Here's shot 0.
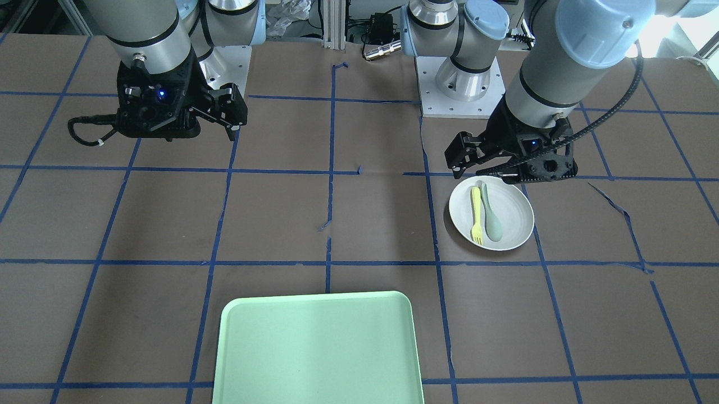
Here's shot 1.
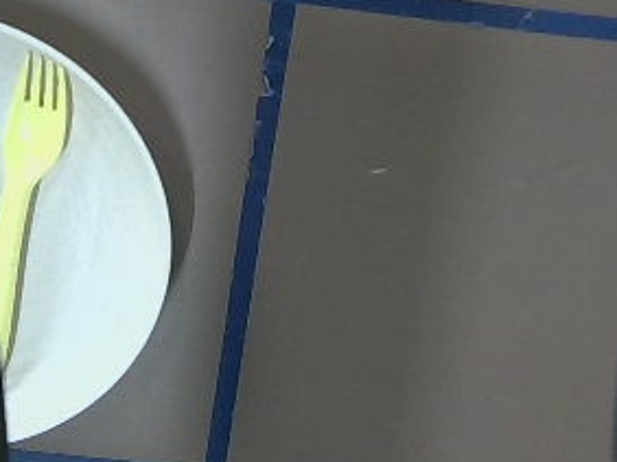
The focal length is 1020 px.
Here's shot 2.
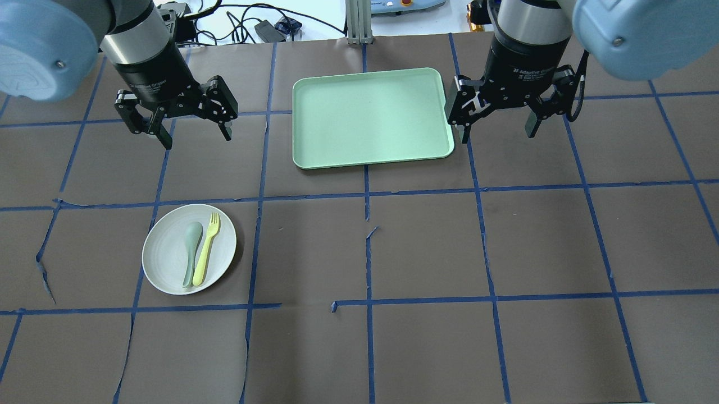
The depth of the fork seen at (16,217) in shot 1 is 0.429 meters.
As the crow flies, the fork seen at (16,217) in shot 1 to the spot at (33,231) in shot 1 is 0.014 meters.
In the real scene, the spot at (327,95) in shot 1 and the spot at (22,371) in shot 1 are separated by 0.185 meters, point to point.
